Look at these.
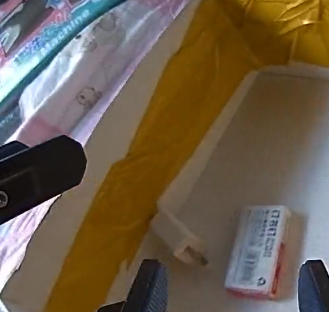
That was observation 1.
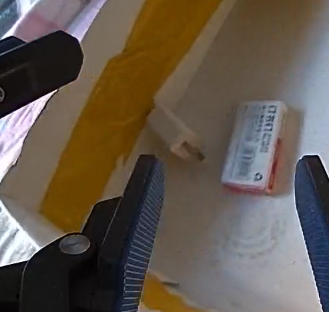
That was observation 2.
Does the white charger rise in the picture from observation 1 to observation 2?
yes
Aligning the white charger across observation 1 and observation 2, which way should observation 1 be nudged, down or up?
up
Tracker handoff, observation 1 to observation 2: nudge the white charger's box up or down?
up
